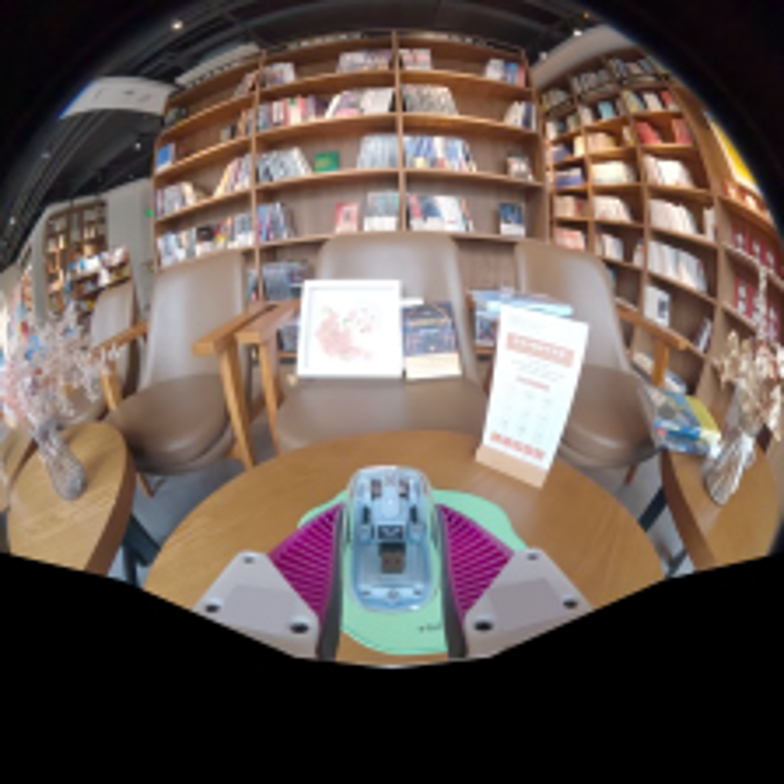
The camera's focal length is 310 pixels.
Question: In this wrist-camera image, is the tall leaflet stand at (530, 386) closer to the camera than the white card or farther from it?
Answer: closer

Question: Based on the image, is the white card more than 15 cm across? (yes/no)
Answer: yes

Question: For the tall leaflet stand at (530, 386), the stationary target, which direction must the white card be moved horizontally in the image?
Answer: right

